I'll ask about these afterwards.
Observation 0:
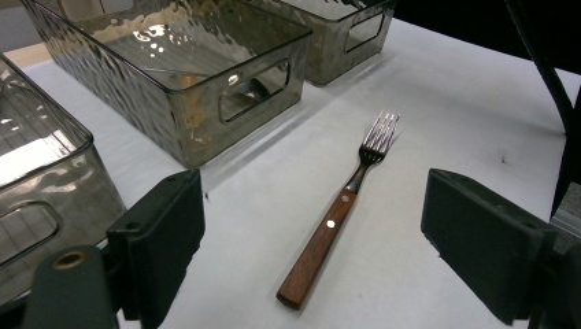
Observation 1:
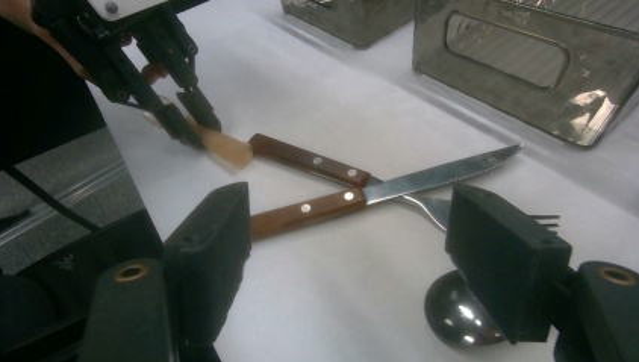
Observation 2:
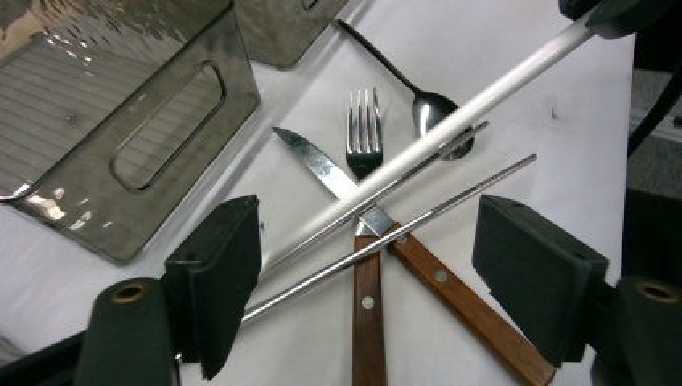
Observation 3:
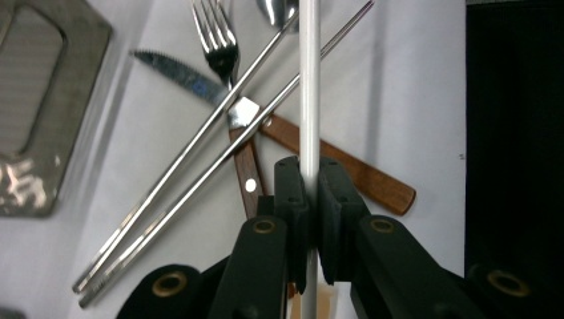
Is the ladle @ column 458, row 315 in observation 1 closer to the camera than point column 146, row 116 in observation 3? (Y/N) Y
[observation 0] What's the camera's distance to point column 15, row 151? approximately 24.1 centimeters
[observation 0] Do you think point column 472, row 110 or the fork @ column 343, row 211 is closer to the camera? the fork @ column 343, row 211
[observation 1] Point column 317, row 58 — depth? approximately 32.8 centimeters
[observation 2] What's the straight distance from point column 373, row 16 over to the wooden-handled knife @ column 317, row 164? approximately 17.9 centimeters
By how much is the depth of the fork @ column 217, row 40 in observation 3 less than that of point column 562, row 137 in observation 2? 3.2 centimeters
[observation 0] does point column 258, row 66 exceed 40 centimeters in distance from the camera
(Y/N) N
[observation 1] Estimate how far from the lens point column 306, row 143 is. approximately 25.4 centimeters
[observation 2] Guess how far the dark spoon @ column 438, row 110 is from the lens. approximately 23.4 centimeters
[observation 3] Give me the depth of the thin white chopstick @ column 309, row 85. approximately 8.7 centimeters
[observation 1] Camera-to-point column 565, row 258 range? approximately 6.5 centimeters
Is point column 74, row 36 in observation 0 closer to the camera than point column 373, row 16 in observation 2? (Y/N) Y
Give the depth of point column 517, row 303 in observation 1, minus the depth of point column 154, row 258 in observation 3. -9.9 centimeters
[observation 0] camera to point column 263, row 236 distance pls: approximately 21.0 centimeters
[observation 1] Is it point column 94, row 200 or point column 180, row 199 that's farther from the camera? point column 94, row 200
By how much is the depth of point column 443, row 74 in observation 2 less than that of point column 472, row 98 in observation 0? 9.1 centimeters
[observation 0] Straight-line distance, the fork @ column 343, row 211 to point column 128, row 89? approximately 19.4 centimeters
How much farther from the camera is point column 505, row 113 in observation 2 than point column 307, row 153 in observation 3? 15.4 centimeters
